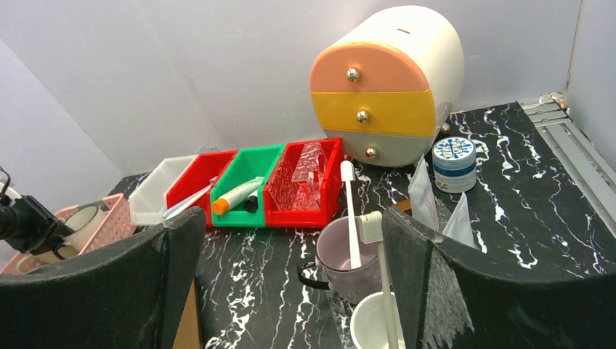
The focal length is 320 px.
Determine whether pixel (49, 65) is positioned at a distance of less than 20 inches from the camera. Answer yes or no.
no
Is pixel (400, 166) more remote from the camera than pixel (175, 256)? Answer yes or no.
yes
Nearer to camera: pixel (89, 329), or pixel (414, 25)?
pixel (89, 329)
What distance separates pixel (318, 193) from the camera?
21.0 inches
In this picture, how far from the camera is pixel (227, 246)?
23.5 inches
